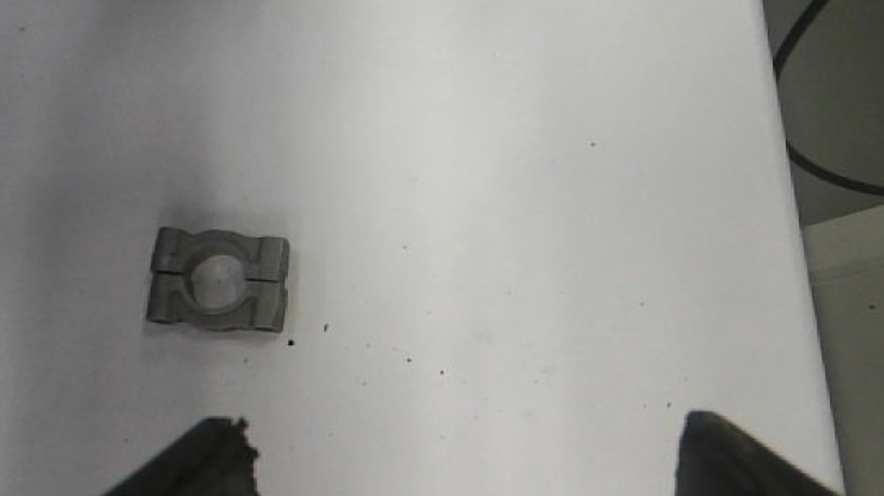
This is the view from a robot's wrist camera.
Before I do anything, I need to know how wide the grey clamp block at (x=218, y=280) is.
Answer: 5.1 centimeters
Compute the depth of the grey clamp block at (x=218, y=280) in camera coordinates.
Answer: 32.6 centimeters
